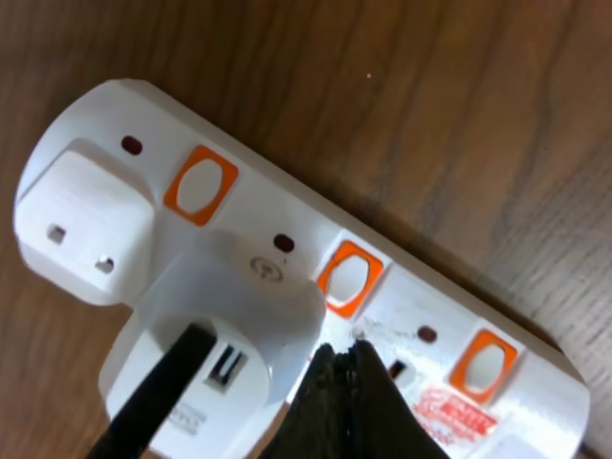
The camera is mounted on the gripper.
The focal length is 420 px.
<question>closer to camera: the white USB adapter at [222, 324] or the point at [500, 213]?</question>
<answer>white USB adapter at [222, 324]</answer>
<question>How far is the white USB adapter at [222, 324] located from the socket at [265, 217]? Report lengths in inches. Just the number.</question>
<answer>1.6</answer>
<question>Guess how far the socket at [265, 217] is from the lens. Report lengths in inches. Just the number.</question>
<answer>5.3</answer>
<question>Of the charger at [262, 319] and the point at [536, 386], which is a longer way from the camera?</question>
<answer>point at [536, 386]</answer>
<question>How much further from the camera does the point at [121, 18] appear to be than the point at [253, 439]? Report lengths in inches. Just the number.</question>
<answer>1.0</answer>
<question>the point at [375, 217] further than 10 inches from cam
Write 1 for yes and 0 for no.</question>
<answer>0</answer>
<question>What's the distance from my viewpoint to the point at [514, 157]? Report lengths in inches. Just the number.</question>
<answer>5.4</answer>
